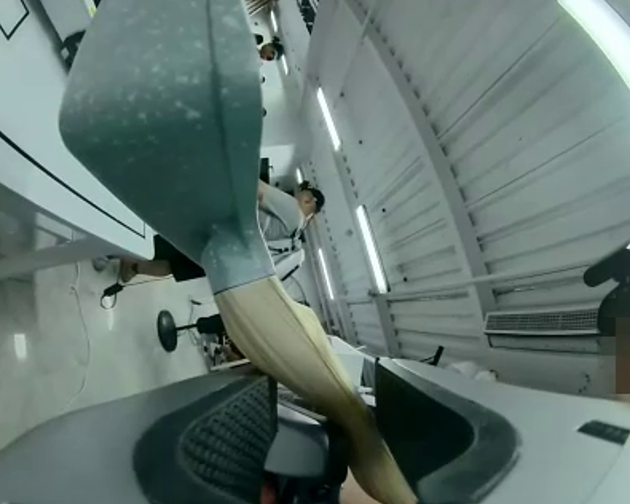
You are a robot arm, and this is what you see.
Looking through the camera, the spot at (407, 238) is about 2.88 m away.
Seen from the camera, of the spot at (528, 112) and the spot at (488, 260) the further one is the spot at (488, 260).
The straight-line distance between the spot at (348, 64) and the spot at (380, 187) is 1.92 m.
